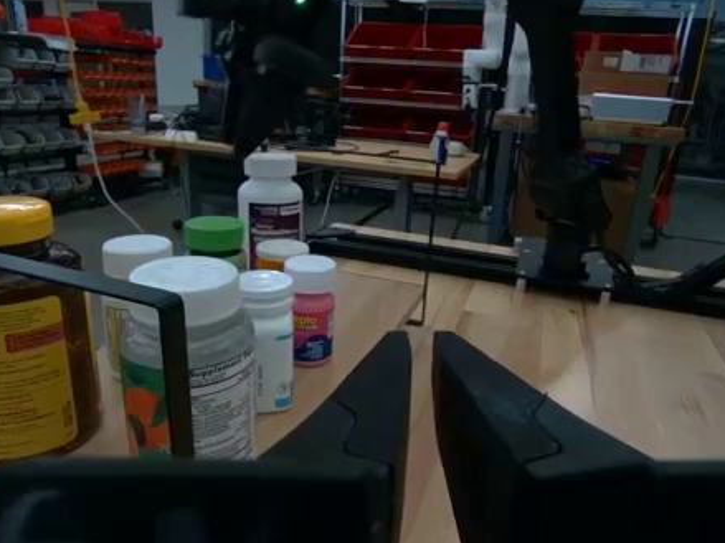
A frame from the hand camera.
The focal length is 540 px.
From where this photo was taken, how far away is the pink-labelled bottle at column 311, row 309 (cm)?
39.8 cm
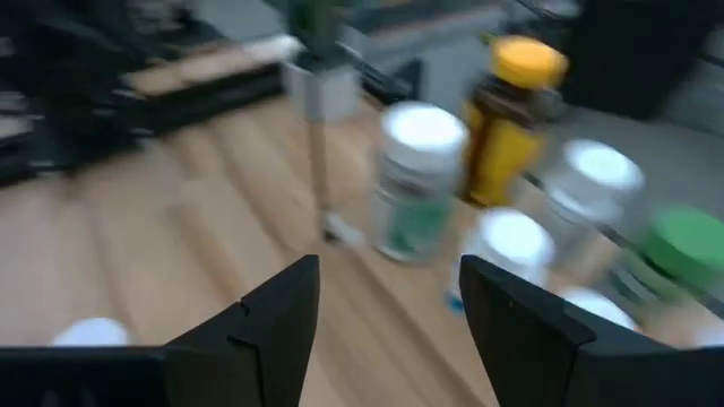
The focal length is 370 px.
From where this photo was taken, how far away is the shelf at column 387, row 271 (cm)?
29.7 cm
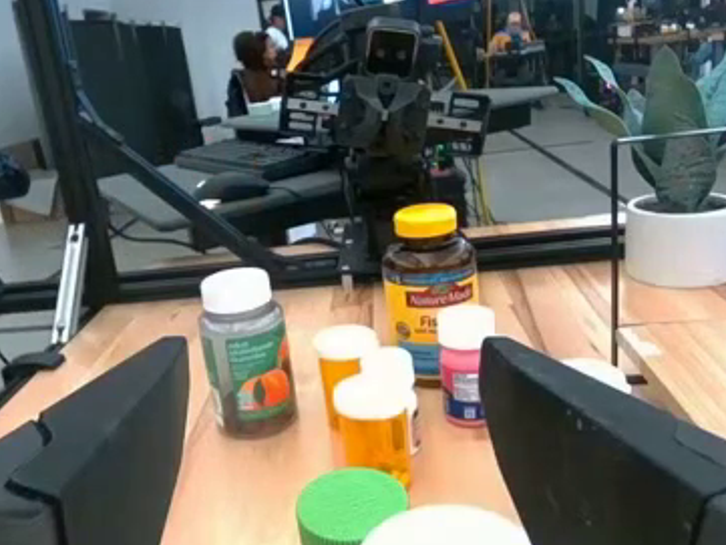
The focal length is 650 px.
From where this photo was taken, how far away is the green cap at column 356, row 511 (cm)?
25.5 cm
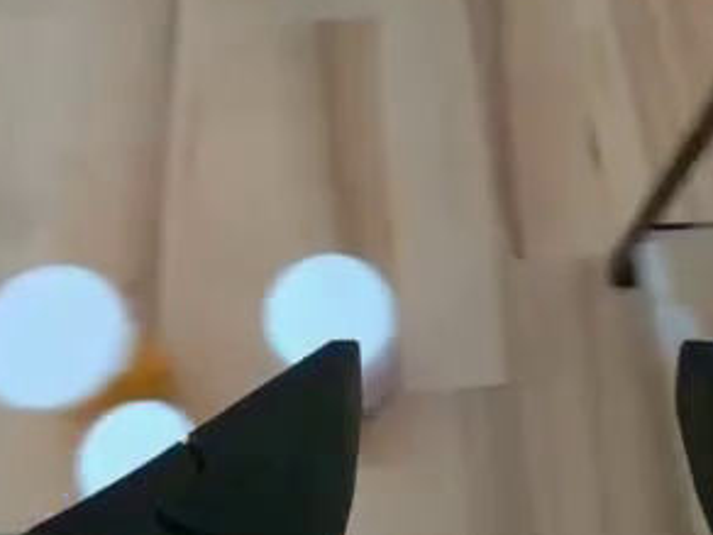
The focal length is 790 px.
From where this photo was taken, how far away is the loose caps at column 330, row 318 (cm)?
23.6 cm
